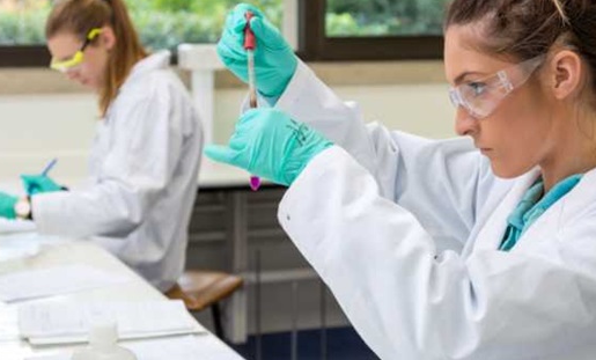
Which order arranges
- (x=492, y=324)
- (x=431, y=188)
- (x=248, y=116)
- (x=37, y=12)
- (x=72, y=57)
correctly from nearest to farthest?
1. (x=492, y=324)
2. (x=248, y=116)
3. (x=431, y=188)
4. (x=72, y=57)
5. (x=37, y=12)

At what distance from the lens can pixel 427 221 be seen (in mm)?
1838

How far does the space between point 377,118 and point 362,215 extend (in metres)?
3.12

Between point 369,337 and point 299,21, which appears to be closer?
point 369,337

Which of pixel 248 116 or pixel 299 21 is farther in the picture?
pixel 299 21

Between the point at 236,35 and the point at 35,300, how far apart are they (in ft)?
2.53

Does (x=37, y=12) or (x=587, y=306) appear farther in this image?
(x=37, y=12)

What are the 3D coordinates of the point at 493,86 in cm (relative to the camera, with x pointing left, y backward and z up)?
(-24, -136, 11)

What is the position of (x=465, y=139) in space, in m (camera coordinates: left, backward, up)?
(-0.28, -1.84, 0.07)

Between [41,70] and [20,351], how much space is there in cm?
233

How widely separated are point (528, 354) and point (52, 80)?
309 cm

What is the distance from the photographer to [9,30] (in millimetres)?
4104

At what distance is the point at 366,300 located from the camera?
4.17 ft

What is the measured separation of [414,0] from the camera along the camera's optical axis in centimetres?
462

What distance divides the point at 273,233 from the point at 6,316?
2.34 metres

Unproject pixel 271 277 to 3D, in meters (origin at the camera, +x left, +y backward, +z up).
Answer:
(0.10, -4.35, -0.38)

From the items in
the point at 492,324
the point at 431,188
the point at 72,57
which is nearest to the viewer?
the point at 492,324

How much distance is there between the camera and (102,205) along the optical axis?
9.51 ft

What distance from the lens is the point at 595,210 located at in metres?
1.32

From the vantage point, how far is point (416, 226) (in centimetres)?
130

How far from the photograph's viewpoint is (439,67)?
4514 millimetres

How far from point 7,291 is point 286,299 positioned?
2.27 metres

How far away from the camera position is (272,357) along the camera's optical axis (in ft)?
13.4
